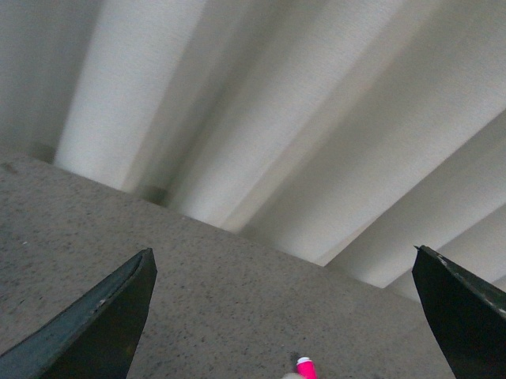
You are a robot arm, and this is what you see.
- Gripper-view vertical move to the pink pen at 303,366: Down.
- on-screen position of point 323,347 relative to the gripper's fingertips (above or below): Below.
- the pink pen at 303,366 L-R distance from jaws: Right: 41 millimetres.
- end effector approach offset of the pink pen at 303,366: 104 millimetres.
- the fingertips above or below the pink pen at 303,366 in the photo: Above.
